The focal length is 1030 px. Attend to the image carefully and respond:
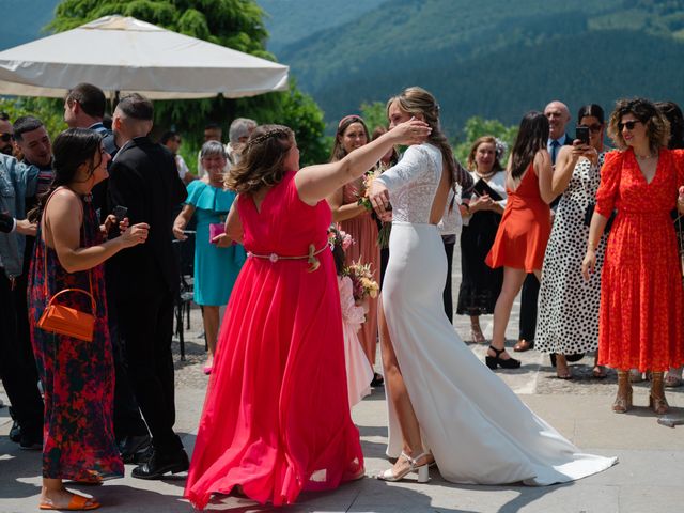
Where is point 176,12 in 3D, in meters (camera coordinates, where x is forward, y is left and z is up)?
(33.56, 5.36, 7.93)

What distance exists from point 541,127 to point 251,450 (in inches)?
173

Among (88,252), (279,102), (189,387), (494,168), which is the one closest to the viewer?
(88,252)

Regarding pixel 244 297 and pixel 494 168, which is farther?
pixel 494 168

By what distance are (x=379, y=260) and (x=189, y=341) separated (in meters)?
2.98

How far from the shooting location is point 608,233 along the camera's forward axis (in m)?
8.09

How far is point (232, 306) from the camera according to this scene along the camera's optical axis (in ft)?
18.2

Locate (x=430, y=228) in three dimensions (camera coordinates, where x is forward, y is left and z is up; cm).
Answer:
(569, -48, 16)

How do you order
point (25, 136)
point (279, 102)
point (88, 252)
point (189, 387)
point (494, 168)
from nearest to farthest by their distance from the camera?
point (88, 252)
point (25, 136)
point (189, 387)
point (494, 168)
point (279, 102)

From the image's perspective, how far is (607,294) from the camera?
717 cm

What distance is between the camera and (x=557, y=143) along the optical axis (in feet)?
30.8

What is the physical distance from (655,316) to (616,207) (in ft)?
2.70

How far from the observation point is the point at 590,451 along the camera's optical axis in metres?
6.14

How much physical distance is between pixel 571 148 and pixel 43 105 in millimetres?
25831

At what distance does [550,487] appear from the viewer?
18.0 feet

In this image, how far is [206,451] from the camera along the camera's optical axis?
17.5 feet

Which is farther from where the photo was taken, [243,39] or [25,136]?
[243,39]

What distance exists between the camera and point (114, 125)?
5.96 meters

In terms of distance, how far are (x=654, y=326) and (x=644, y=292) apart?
243mm

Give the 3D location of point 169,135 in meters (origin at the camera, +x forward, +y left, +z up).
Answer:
(14.31, 2.39, 1.68)

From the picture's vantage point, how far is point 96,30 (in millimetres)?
10789

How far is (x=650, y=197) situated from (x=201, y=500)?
3.71 metres

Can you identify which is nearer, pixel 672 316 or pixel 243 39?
pixel 672 316
